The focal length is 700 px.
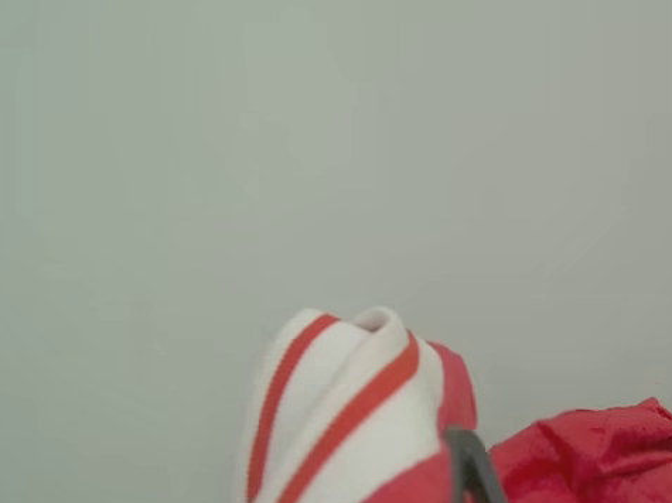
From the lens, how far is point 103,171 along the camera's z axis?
594mm

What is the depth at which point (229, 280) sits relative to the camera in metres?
0.615

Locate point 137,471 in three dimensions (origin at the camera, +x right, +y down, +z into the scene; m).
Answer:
(-0.184, 0.200, 0.632)

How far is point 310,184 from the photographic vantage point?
1.999 ft

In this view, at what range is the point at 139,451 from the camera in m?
0.629

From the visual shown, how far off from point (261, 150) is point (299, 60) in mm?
76

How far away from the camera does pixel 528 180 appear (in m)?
0.623

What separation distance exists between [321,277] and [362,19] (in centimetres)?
20.8

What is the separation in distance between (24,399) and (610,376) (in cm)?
54.2

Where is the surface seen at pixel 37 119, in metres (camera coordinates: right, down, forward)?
(-0.224, -0.095, 0.585)

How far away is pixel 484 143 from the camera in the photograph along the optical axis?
616 millimetres

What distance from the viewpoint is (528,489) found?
35.3 centimetres

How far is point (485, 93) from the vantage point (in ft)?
2.002

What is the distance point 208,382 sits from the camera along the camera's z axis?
0.626 meters

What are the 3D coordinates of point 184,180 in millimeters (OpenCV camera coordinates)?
(-121, -54, 600)

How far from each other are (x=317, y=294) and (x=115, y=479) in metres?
0.252

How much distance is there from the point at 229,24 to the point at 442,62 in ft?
0.549

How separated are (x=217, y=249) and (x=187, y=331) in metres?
0.076
